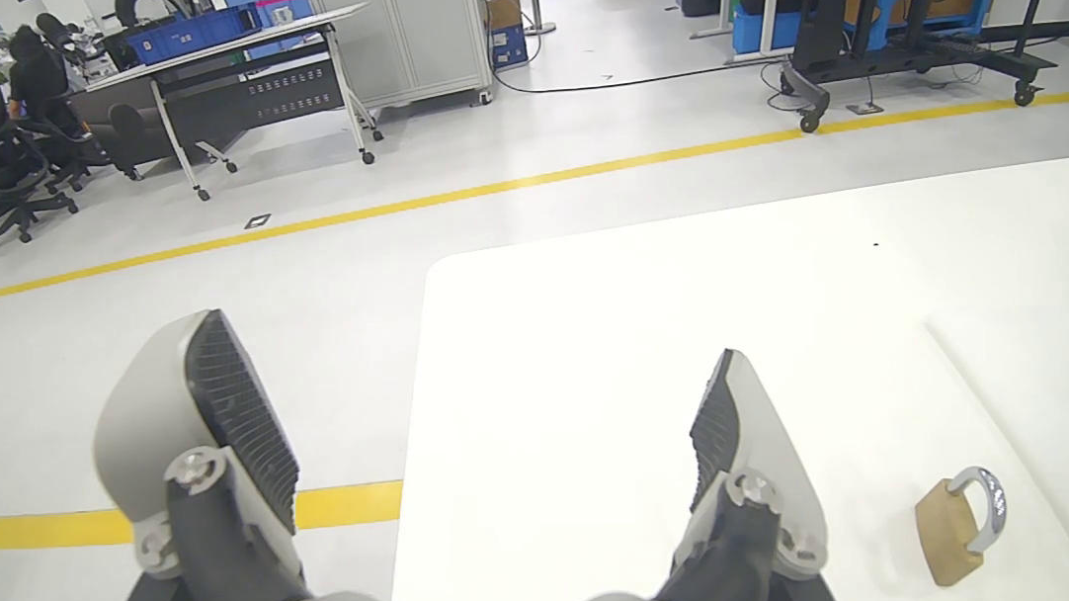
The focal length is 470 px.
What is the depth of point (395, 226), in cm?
210.5
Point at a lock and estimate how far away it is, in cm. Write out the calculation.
Pixel: (954, 535)
Edges: (942, 481), (982, 564)
Size in pixels = √((982 - 942)² + (564 - 481)²) = 92 px
Actual size ≈ 4.1 cm
Distance = focal length · actual size / size in pixels = 470 · 4.1 / 92 = 20.9 cm
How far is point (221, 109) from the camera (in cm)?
269.8
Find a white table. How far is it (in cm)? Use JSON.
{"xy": [665, 322], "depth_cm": 38.3}
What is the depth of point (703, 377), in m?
0.34
